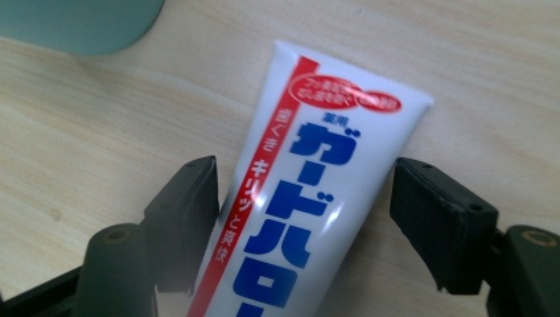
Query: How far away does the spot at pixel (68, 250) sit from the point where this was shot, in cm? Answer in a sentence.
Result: Seen from the camera, the spot at pixel (68, 250) lies at a depth of 13.6 centimetres.
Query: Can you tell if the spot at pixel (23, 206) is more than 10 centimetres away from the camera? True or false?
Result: true
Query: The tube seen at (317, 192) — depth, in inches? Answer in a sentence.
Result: The tube seen at (317, 192) has a depth from the camera of 3.9 inches.
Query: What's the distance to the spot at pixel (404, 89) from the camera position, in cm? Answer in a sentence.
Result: The spot at pixel (404, 89) is at a depth of 10.3 centimetres.
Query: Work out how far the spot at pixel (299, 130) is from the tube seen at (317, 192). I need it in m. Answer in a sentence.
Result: The distance of the spot at pixel (299, 130) from the tube seen at (317, 192) is about 0.022 metres.
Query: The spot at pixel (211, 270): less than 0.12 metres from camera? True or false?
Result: true
